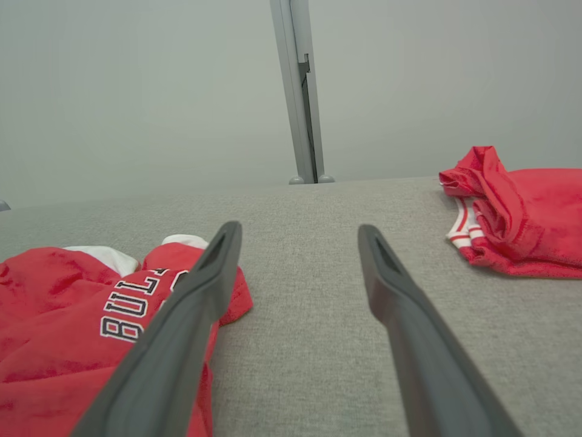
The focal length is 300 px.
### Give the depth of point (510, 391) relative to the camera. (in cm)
15.1 cm.

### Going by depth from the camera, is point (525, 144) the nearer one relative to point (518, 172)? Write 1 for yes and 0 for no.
0

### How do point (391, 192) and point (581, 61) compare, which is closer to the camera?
Point (391, 192).

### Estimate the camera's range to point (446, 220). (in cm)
28.8 cm.

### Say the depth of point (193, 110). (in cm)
68.4 cm.

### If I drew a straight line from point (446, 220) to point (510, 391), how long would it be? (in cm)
16.9 cm.

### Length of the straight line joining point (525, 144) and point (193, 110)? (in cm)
72.8 cm.

